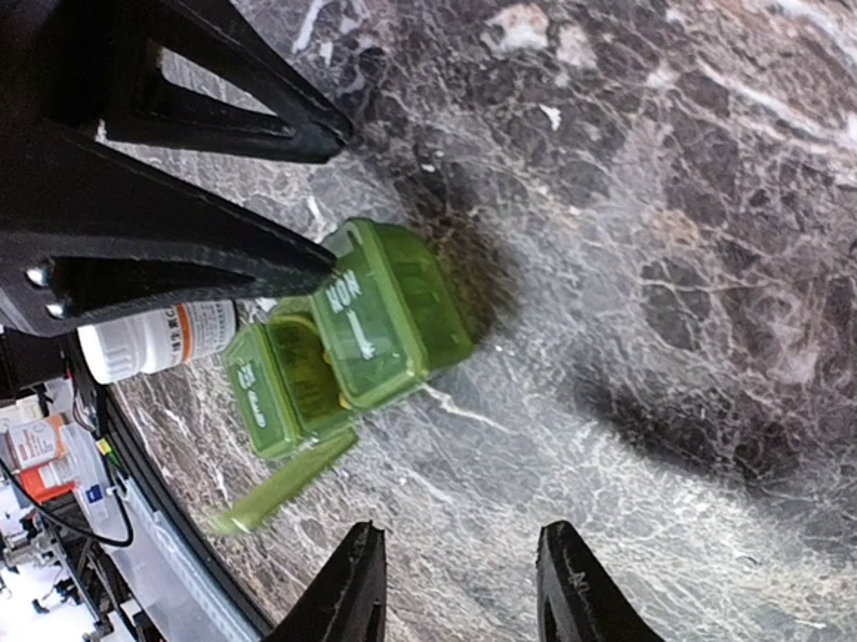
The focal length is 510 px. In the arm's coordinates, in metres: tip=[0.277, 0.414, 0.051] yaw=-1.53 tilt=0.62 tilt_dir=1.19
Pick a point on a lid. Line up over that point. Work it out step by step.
Lid: pixel (274, 431)
Going straight down, the gripper lands at: (540, 464)
Error right in the image ~ -0.065 m
Error up in the image ~ 0.005 m
Image right, in the arm's axes = (cos(yaw), sin(yaw)) = (cos(-1.53), sin(-1.53)) = (0.041, -0.999)
Image up, in the arm's axes = (-sin(yaw), cos(yaw)) = (0.999, 0.041)
Move = error right * image right + error up * image up = -0.065 * (0.041, -0.999) + 0.005 * (0.999, 0.041) = (0.002, 0.065) m
New position = tip + move = (0.277, 0.414) + (0.002, 0.065) = (0.279, 0.479) m
Length of the move = sqrt(0.002**2 + 0.065**2) = 0.065 m
Lined up already (within 0.02 m)? 0.065 >= 0.02, so no
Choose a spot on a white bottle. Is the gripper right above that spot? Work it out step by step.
White bottle: pixel (150, 342)
Going straight down, the gripper lands at: (540, 464)
Error right in the image ~ -0.133 m
Error up in the image ~ 0.019 m
Image right, in the arm's axes = (cos(yaw), sin(yaw)) = (cos(-1.53), sin(-1.53)) = (0.041, -0.999)
Image up, in the arm's axes = (-sin(yaw), cos(yaw)) = (0.999, 0.041)
Move = error right * image right + error up * image up = -0.133 * (0.041, -0.999) + 0.019 * (0.999, 0.041) = (0.014, 0.134) m
New position = tip + move = (0.277, 0.414) + (0.014, 0.134) = (0.291, 0.548) m
Length of the move = sqrt(0.014**2 + 0.134**2) = 0.135 m
Lined up (within 0.02 m)? 0.135 >= 0.02, so no
